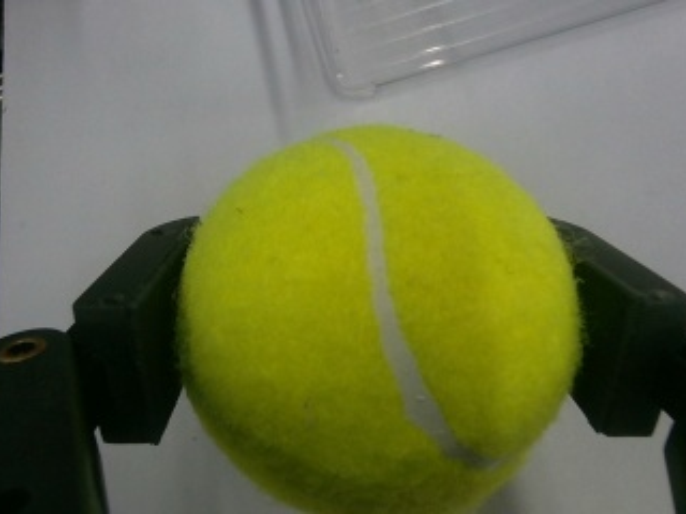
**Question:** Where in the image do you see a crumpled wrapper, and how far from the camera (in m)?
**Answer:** I don't see any crumpled wrapper in this image.

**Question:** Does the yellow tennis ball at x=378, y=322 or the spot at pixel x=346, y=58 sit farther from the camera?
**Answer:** Of the pair the yellow tennis ball at x=378, y=322 and the spot at pixel x=346, y=58, the one farther out is the spot at pixel x=346, y=58.

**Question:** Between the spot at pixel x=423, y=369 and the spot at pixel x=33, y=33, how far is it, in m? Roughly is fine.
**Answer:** As the crow flies, the spot at pixel x=33, y=33 to the spot at pixel x=423, y=369 is 0.24 m.

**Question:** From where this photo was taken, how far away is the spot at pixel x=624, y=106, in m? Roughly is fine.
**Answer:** The spot at pixel x=624, y=106 sits 0.16 m from the camera.

